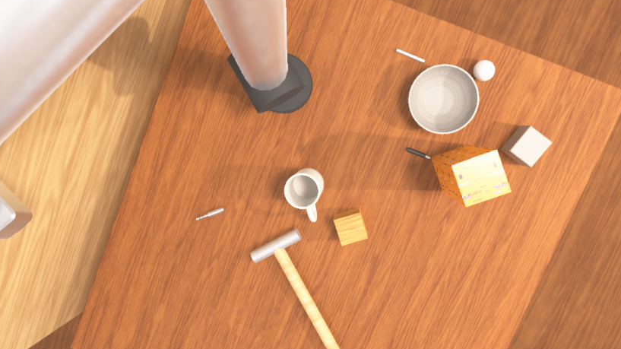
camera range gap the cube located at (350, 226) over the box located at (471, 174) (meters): 0.169
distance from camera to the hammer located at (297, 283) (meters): 0.937
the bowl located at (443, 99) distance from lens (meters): 0.889
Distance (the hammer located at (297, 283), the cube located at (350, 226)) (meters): 0.173
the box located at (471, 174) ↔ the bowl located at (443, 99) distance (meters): 0.231
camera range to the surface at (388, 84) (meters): 0.900
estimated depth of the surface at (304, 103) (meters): 0.895
